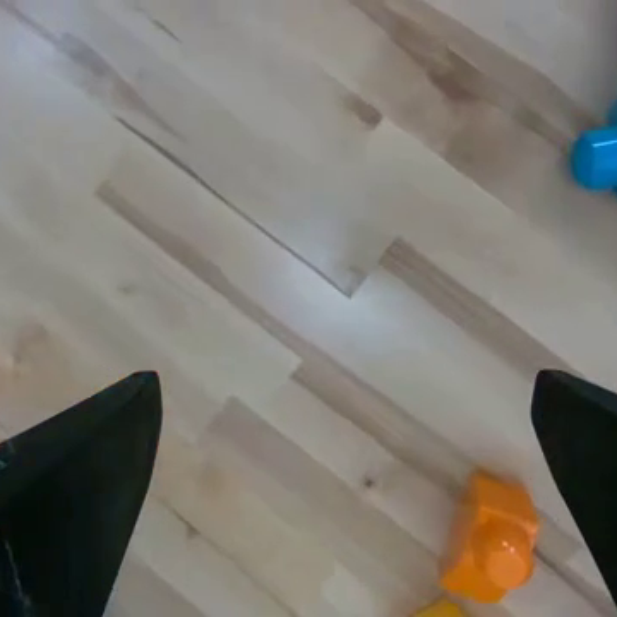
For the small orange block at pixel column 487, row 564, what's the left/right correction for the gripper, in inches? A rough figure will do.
It comes to 3 inches right.

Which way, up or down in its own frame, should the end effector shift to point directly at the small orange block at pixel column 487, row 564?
The gripper should go down.

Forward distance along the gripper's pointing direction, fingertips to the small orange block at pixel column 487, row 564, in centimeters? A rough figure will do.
The small orange block at pixel column 487, row 564: 10 centimeters.

